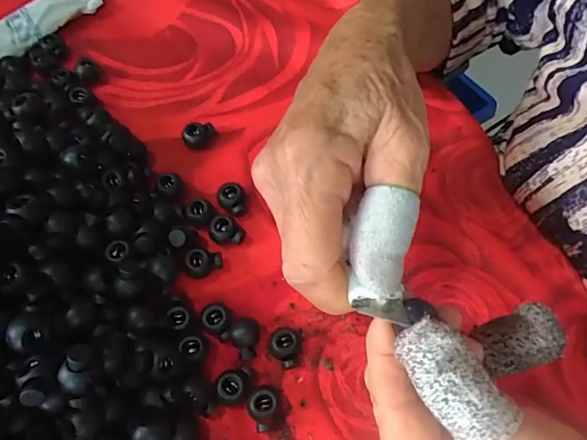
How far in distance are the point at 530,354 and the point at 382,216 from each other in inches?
3.00

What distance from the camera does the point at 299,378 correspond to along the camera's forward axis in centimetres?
21.5

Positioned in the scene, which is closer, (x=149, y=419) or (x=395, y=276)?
(x=395, y=276)

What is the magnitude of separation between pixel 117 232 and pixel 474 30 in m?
0.232

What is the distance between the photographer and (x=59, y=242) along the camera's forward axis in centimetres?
19.9

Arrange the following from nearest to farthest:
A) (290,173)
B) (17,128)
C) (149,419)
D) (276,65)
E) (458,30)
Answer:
(290,173)
(149,419)
(17,128)
(458,30)
(276,65)

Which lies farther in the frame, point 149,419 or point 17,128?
point 17,128

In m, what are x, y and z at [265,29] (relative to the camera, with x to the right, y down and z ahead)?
(-0.019, -0.132, 0.312)

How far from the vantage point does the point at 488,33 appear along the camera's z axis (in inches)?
11.24

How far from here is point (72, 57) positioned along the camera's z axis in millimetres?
306

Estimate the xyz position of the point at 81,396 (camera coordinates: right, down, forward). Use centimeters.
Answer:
(-8.1, 6.8, 17.3)

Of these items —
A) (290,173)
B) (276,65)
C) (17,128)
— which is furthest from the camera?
(276,65)

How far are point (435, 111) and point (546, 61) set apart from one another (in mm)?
64

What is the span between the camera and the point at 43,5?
30.2cm

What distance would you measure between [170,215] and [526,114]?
20.3 cm

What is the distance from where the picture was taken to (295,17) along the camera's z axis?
1.042ft

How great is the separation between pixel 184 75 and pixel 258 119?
6.1cm

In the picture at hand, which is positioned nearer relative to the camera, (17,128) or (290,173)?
(290,173)

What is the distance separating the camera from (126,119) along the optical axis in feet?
0.921

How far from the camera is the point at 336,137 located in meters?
0.157

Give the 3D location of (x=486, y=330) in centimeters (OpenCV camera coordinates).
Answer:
(7.7, 4.4, 17.9)

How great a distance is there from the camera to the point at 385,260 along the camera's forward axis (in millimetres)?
156

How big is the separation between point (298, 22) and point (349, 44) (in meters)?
0.153
